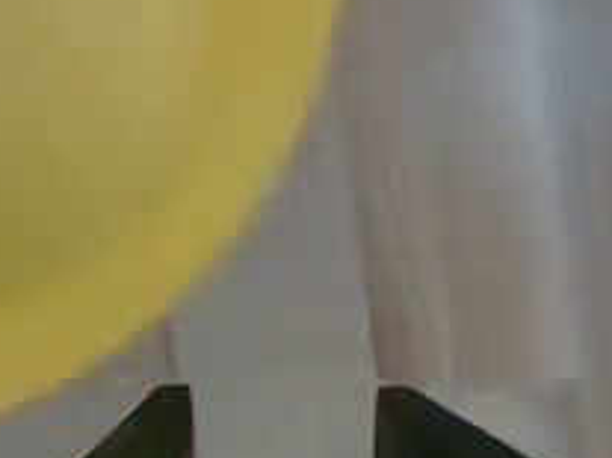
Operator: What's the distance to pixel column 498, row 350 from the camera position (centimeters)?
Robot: It's roughly 21.7 cm from the lens.
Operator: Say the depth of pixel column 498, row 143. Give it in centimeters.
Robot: Estimated at 21.5 cm.
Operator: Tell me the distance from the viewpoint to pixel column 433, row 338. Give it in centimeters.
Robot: Somewhere near 21.6 cm.
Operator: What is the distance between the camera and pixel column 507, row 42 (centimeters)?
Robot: Looks like 21.4 cm.
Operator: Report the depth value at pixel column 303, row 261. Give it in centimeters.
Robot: Pixel column 303, row 261 sits about 21.5 cm away.
